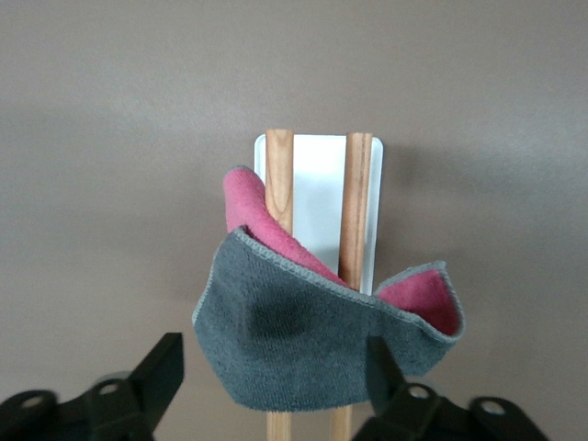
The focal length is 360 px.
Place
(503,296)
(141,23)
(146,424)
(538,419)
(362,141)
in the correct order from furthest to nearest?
(538,419)
(503,296)
(141,23)
(362,141)
(146,424)

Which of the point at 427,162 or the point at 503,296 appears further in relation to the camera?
the point at 503,296

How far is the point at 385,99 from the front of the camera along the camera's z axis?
0.289 meters

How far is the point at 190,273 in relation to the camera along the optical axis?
33.6 cm

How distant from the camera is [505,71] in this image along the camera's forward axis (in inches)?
10.91

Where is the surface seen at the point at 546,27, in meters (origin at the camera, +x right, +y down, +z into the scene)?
(0.189, -0.150, 0.268)

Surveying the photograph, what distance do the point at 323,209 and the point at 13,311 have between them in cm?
33.3

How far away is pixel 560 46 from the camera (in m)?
0.271

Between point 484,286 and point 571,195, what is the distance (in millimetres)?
102

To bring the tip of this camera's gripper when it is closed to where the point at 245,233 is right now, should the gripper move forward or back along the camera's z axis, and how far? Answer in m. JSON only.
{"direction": "forward", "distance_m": 0.020}

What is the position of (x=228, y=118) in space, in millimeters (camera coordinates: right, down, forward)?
(-58, -90, 302)

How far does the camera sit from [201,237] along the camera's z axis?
0.327 metres

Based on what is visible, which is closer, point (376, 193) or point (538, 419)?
point (376, 193)

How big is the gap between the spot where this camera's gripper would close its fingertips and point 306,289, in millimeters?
36

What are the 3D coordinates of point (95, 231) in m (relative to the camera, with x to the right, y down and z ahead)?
(-0.190, 0.006, 0.334)

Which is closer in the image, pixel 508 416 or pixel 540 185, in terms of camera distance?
pixel 508 416

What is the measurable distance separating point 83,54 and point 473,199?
35.3 cm

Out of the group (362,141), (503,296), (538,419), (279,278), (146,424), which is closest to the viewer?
(146,424)

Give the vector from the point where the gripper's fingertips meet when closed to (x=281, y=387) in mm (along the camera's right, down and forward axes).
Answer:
(2, 24, 24)

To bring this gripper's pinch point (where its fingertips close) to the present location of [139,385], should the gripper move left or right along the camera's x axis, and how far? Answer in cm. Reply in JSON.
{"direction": "left", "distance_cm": 4.2}

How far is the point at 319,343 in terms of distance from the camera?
0.191 m

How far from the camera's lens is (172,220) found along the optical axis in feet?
1.067

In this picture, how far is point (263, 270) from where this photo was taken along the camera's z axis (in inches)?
6.85

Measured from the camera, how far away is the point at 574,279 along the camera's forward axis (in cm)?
30.9

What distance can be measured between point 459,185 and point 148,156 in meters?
0.271

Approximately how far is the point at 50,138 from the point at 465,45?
0.360 metres

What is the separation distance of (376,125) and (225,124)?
127 millimetres
